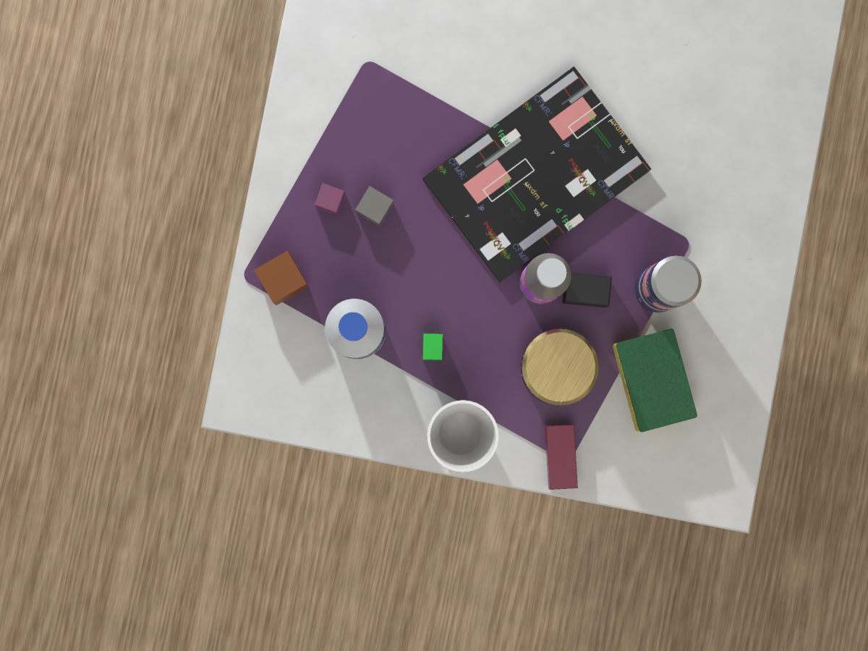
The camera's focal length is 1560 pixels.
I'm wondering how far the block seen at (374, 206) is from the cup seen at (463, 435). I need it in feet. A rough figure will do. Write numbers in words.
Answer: One foot.
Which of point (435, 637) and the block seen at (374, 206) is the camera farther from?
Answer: Point (435, 637).
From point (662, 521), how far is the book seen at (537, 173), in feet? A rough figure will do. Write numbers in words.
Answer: Three feet.
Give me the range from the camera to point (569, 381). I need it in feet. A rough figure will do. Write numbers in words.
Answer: Six feet.
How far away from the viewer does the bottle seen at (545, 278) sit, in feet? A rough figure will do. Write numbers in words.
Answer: Five feet.
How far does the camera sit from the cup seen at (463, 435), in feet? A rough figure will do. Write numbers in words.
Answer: Six feet.
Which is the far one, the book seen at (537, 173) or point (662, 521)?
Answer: Point (662, 521).
